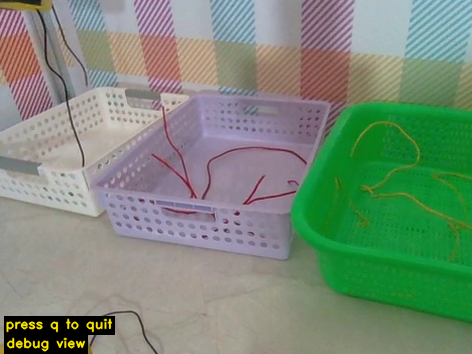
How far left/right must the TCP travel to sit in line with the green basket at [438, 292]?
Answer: Right 142 millimeters.
